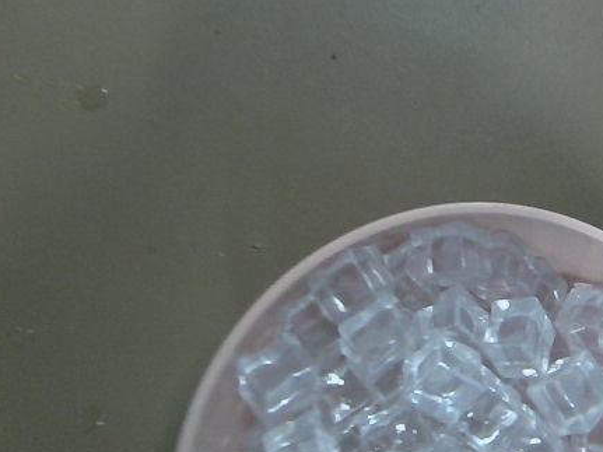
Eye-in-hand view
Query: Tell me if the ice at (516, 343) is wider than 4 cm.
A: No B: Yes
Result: A: No
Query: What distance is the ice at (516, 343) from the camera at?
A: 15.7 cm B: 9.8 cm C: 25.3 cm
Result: C: 25.3 cm
